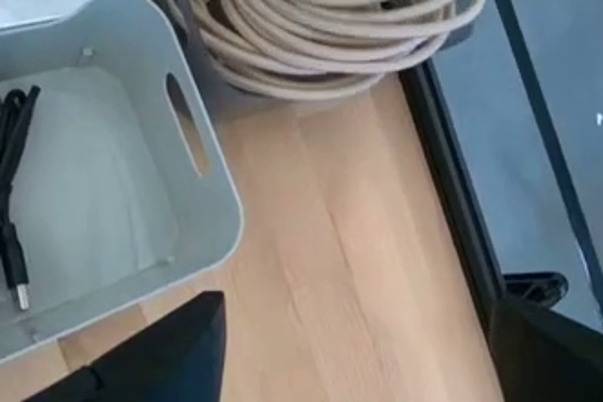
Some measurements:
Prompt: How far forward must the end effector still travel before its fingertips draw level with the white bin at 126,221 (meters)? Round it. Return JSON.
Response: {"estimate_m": 0.22}

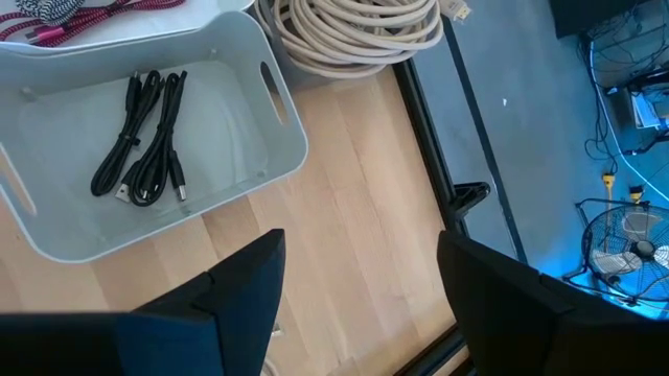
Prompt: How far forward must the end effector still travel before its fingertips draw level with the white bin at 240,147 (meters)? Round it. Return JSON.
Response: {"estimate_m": 0.24}

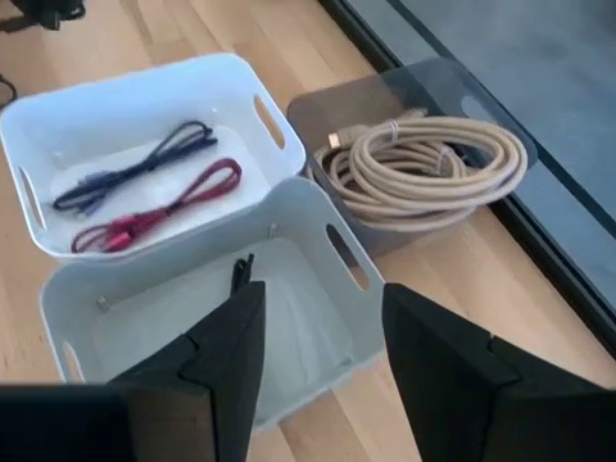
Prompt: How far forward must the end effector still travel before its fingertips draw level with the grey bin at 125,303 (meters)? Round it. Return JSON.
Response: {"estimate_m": 0.19}

